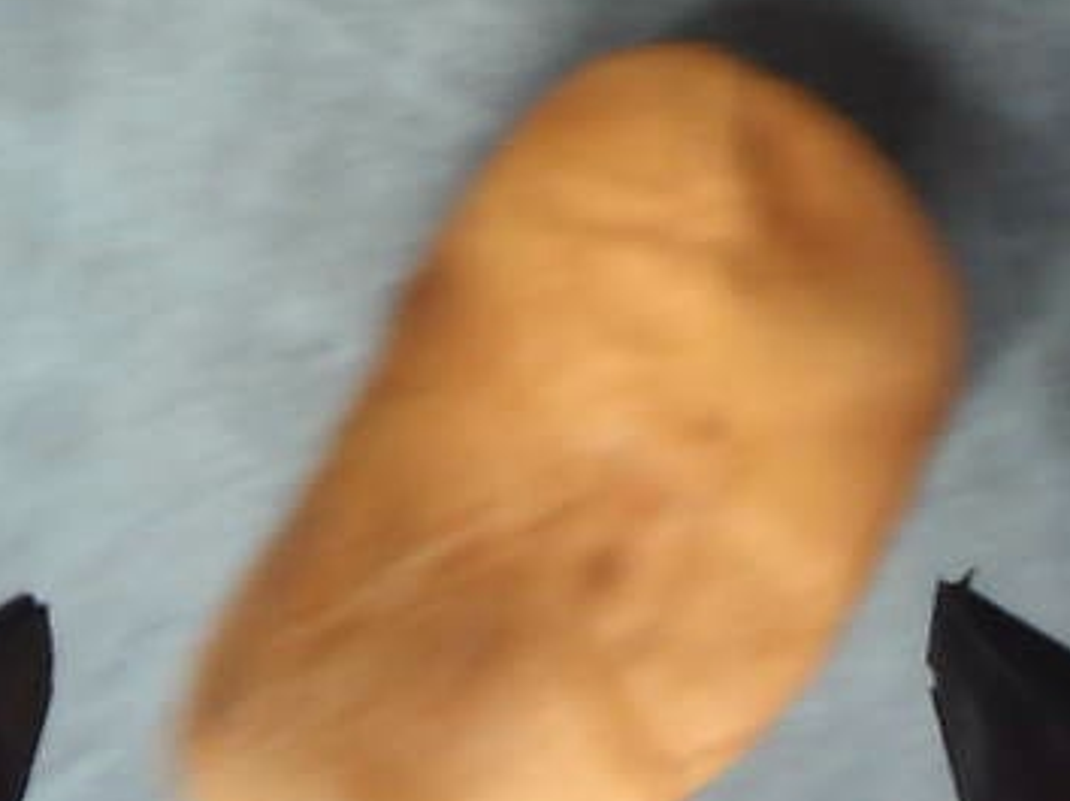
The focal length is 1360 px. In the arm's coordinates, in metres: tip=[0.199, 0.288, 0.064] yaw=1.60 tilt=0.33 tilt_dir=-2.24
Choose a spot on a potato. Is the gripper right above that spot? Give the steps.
Potato: pixel (572, 497)
Going straight down, the gripper lands at: (500, 637)
Gap right in the image ~ 0.007 m
Gap up in the image ~ 0.014 m
Image right, in the arm's axes = (cos(yaw), sin(yaw)) = (cos(1.60), sin(1.60)) = (-0.029, 1.000)
Image up, in the arm's axes = (-sin(yaw), cos(yaw)) = (-1.000, -0.029)
Move = gap right * image right + gap up * image up = 0.007 * (-0.029, 1.000) + 0.014 * (-1.000, -0.029) = (-0.014, 0.007) m
Goal = tip + move = (0.199, 0.288) + (-0.014, 0.007) = (0.185, 0.295) m
Distance to move = sqrt((-0.014)**2 + 0.007**2) = 0.016 m
Lined up (within 0.02 m)? 0.016 < 0.02, so yes
